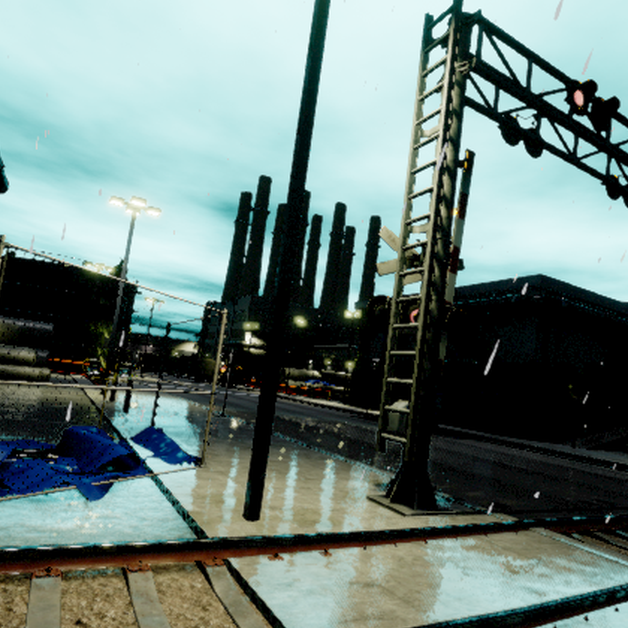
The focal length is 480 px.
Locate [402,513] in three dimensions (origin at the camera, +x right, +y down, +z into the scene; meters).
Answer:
(1.39, 3.10, 7.20)

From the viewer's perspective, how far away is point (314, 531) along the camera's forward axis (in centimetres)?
598

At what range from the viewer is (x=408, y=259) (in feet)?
29.1

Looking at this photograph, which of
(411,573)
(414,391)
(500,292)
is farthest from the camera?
(500,292)

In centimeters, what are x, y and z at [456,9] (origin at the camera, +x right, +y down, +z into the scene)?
(251, -527, 849)

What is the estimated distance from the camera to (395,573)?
192 inches

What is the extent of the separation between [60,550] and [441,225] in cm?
687

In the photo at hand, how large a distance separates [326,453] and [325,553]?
25.4 feet

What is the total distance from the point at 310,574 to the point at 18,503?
13.6ft

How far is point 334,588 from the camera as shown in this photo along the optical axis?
171 inches

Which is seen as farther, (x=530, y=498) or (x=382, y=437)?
(x=530, y=498)

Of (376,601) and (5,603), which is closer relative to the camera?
(5,603)

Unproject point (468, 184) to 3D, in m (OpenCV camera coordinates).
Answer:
(3.55, -2.91, 10.87)

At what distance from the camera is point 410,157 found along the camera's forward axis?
881 centimetres

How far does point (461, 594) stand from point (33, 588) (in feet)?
12.4

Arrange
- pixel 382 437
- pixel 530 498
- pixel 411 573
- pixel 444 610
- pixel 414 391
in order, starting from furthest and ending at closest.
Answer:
pixel 530 498 > pixel 382 437 > pixel 414 391 > pixel 411 573 > pixel 444 610

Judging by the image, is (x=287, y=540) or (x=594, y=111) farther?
(x=594, y=111)

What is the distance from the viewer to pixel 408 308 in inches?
375

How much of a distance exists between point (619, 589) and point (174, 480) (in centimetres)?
629

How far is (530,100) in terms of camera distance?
925 cm

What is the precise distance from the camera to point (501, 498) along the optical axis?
35.6 ft

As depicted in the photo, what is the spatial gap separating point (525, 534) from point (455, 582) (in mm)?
2829

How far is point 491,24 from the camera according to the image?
882 centimetres
